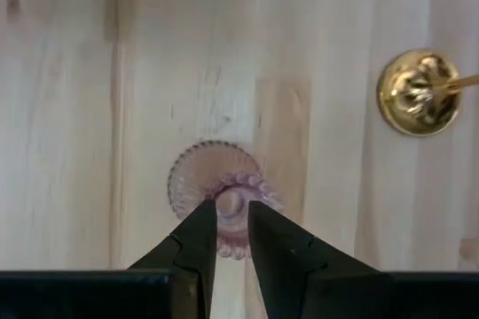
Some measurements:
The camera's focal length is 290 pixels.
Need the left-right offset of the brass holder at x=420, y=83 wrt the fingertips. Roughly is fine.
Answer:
right by 0.15 m
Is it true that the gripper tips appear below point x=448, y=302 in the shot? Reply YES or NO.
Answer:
NO
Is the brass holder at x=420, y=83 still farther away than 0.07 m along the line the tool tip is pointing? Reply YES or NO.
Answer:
YES
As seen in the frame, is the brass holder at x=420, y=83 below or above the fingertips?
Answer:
above
